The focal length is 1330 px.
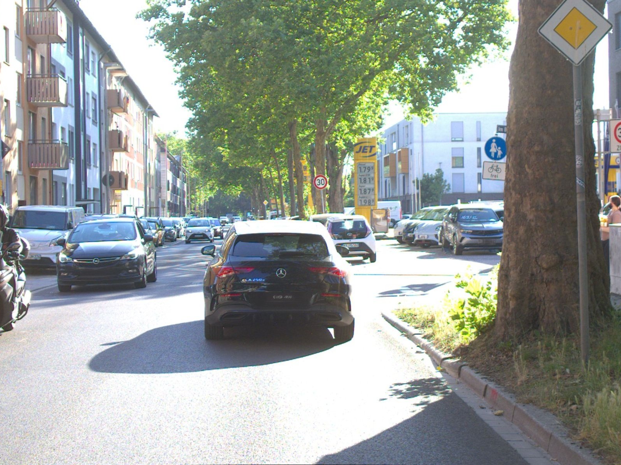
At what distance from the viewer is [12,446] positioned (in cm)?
878

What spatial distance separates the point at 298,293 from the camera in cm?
1467

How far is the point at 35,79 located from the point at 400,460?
49719 millimetres

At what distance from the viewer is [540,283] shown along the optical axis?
12.1 metres

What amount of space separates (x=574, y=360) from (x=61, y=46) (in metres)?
54.2

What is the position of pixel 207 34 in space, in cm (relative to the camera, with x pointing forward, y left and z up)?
(5133, 399, 763)

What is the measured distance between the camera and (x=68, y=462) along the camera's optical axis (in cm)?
819

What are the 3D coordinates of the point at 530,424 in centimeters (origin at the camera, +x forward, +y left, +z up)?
(963, -159, -138)

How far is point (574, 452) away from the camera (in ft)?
27.0

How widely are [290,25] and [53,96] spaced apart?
45.0 ft

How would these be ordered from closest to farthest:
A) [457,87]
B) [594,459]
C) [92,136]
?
[594,459]
[457,87]
[92,136]

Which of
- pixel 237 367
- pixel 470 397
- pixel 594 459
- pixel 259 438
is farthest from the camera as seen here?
pixel 237 367

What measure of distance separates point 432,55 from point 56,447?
4804cm

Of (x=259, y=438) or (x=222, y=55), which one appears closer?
(x=259, y=438)

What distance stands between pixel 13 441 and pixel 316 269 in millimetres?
6188

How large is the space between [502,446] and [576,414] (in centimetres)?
66

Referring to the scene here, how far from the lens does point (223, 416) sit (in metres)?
10.0

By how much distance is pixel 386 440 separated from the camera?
9028mm

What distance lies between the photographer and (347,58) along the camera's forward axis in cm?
4765

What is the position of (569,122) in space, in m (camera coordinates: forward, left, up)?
(12.04, -2.34, 0.99)

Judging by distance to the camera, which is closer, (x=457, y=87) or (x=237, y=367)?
(x=237, y=367)

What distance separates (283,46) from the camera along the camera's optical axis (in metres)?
47.7

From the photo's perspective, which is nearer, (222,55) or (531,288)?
(531,288)
